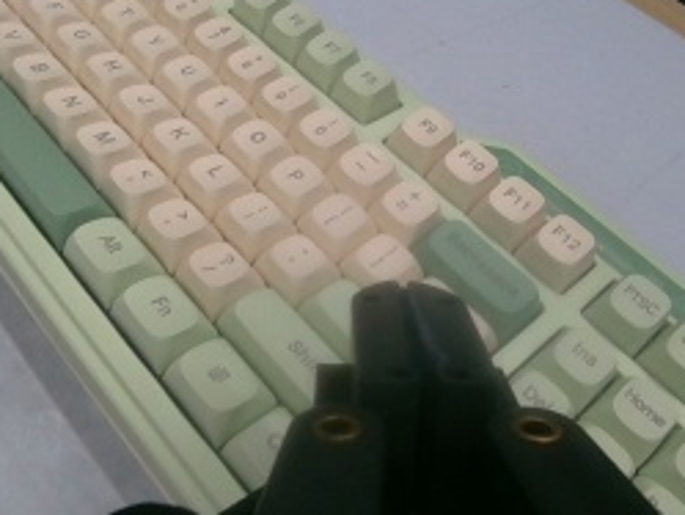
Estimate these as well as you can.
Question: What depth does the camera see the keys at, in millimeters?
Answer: Around 170 mm

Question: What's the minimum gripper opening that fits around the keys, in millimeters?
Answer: Around 16 mm

